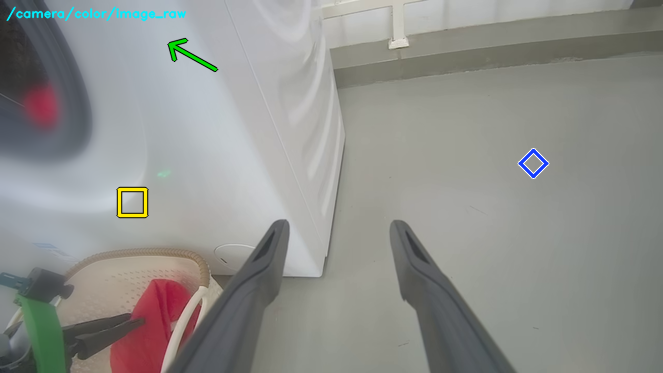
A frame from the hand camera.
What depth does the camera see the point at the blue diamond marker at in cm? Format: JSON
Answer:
{"result_cm": 54.5}
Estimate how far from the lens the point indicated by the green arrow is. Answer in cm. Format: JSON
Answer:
{"result_cm": 17.6}
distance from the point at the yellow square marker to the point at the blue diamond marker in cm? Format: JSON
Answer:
{"result_cm": 74.5}
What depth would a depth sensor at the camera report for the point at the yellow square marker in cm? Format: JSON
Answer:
{"result_cm": 33.0}
